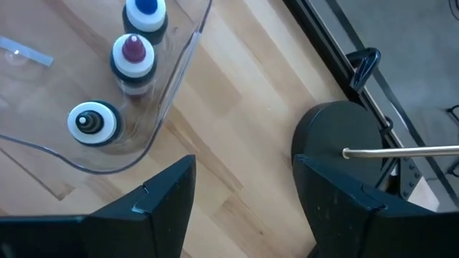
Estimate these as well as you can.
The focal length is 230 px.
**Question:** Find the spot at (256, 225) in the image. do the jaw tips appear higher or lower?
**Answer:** Higher

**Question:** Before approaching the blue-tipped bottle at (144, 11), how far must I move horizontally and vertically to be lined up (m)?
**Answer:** Left by 0.071 m and up by 0.076 m

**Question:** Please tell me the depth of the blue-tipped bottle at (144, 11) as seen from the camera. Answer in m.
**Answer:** 0.165 m

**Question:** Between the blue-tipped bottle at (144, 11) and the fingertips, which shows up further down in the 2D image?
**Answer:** The fingertips

